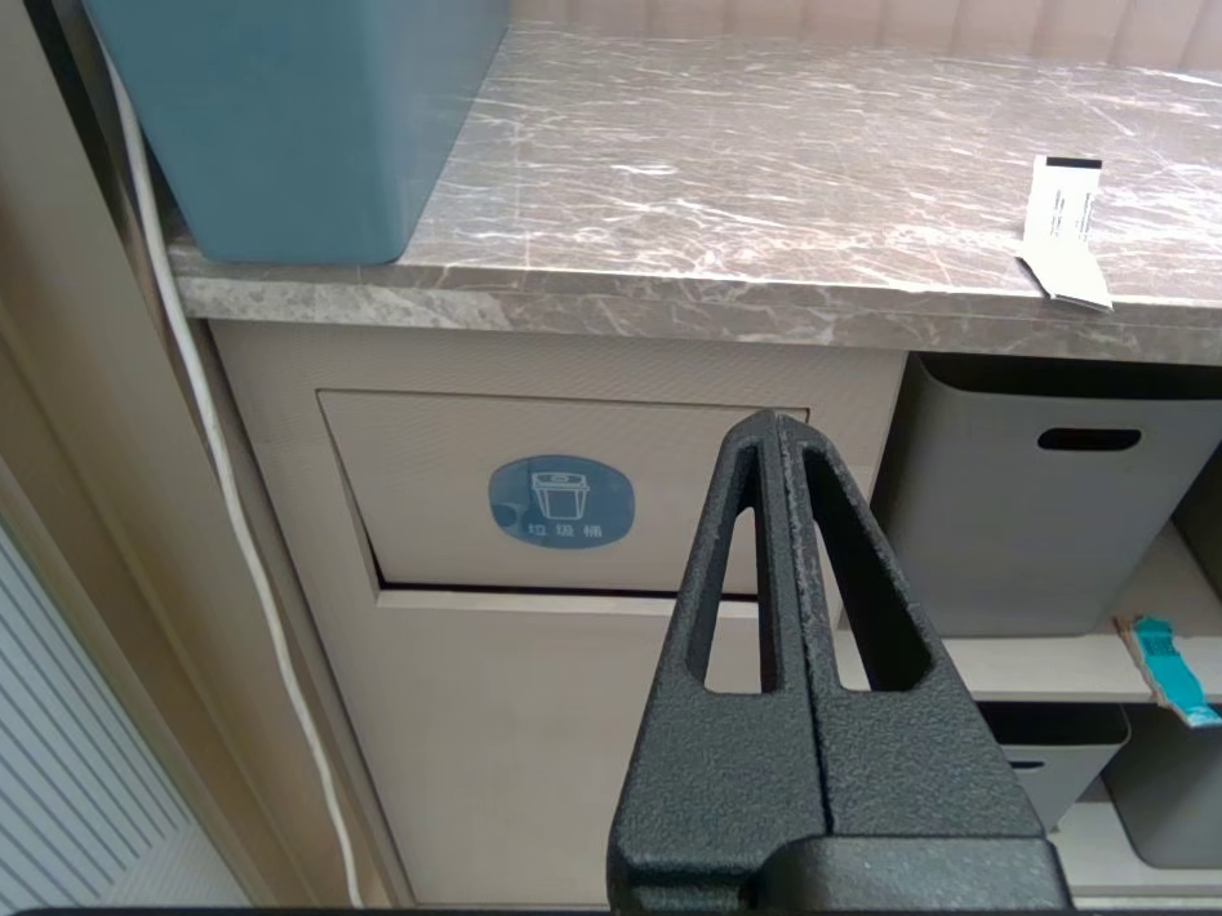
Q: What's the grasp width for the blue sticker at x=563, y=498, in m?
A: About 0.101 m.
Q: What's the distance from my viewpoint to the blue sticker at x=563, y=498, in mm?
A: About 593 mm.
